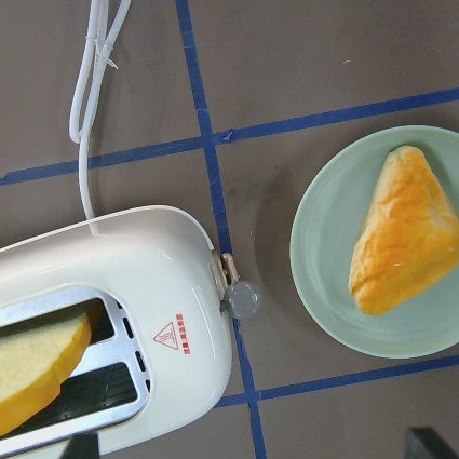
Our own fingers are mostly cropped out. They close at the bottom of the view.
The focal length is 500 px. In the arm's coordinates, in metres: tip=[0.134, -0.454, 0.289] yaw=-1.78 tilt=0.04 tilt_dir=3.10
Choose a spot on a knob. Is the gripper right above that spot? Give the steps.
Knob: pixel (242, 299)
Going straight down, the gripper lands at: (230, 319)
Error right in the picture: about 0.008 m
Error up in the picture: about 0.012 m
Picture right, in the arm's axes = (cos(yaw), sin(yaw)) = (cos(-1.78), sin(-1.78)) = (-0.208, -0.978)
Picture up, in the arm's axes = (-sin(yaw), cos(yaw)) = (0.978, -0.208)
Move = error right * picture right + error up * picture up = 0.008 * (-0.208, -0.978) + 0.012 * (0.978, -0.208) = (0.010, -0.010) m
New position = tip + move = (0.134, -0.454) + (0.010, -0.010) = (0.144, -0.464) m
Length of the move = sqrt(0.010^2 + (-0.010)^2) = 0.014 m
Lined up (within 0.02 m)? 0.014 < 0.02, so yes
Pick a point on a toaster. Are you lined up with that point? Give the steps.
Toaster: pixel (157, 281)
Going straight down, the gripper lands at: (230, 319)
Error right in the picture: about -0.042 m
Error up in the picture: about 0.030 m
Picture right, in the arm's axes = (cos(yaw), sin(yaw)) = (cos(-1.78), sin(-1.78)) = (-0.208, -0.978)
Picture up, in the arm's axes = (-sin(yaw), cos(yaw)) = (0.978, -0.208)
Move = error right * picture right + error up * picture up = -0.042 * (-0.208, -0.978) + 0.030 * (0.978, -0.208) = (0.038, 0.035) m
New position = tip + move = (0.134, -0.454) + (0.038, 0.035) = (0.172, -0.419) m
Length of the move = sqrt(0.038^2 + 0.035^2) = 0.052 m
Lined up (within 0.02 m)? 0.052 >= 0.02, so no
